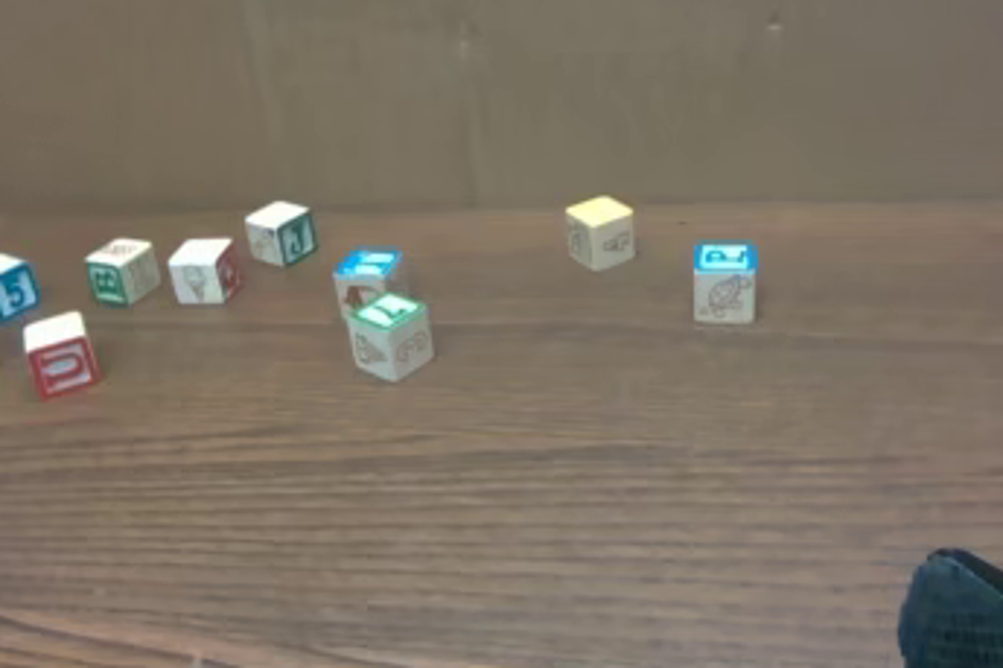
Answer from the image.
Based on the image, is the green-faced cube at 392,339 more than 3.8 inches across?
No
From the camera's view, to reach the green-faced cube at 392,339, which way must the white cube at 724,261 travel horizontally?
left
